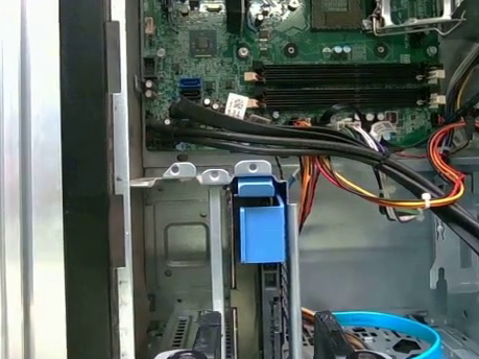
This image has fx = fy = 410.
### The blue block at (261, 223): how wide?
0.8 inches

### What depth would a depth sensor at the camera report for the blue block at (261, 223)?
7.6 inches

